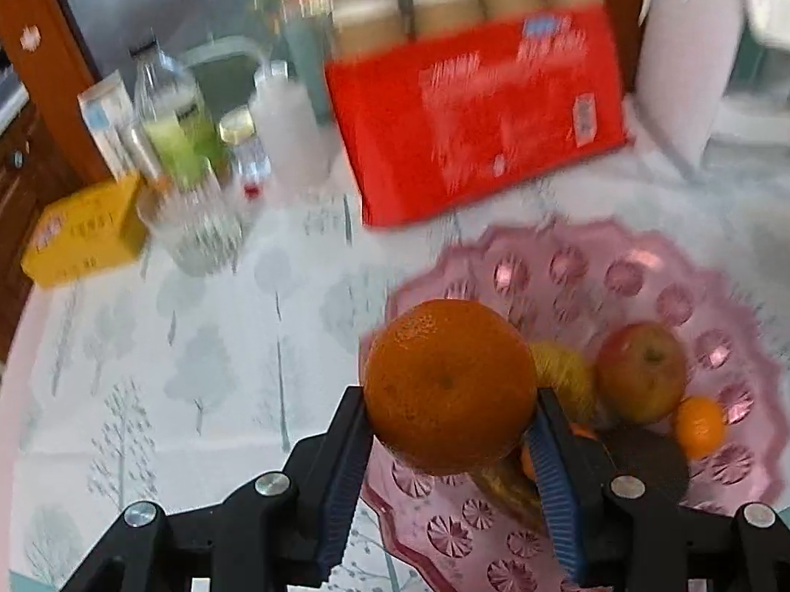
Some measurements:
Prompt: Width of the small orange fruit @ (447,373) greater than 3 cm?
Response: yep

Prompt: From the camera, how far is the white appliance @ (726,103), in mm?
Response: 332 mm or so.

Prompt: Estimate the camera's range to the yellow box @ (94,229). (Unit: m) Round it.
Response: 0.39 m from the camera.

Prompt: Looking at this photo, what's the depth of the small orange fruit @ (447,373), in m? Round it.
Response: Depth: 0.10 m.

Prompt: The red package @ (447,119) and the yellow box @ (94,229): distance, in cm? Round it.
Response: The distance is about 40 cm.

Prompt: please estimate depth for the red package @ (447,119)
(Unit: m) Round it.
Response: 0.35 m.

